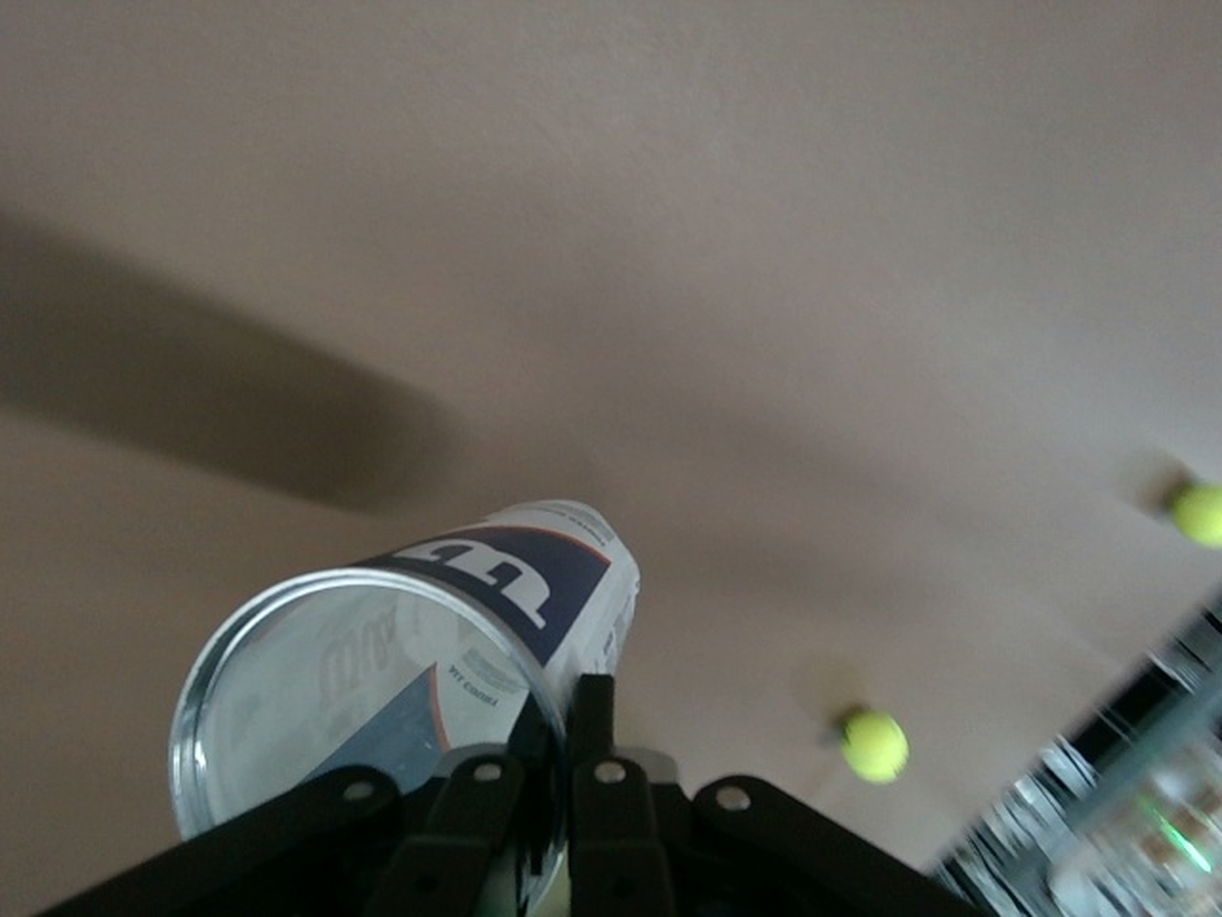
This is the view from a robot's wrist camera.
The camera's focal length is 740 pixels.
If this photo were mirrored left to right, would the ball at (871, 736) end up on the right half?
No.
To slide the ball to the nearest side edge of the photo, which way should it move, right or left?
Right.
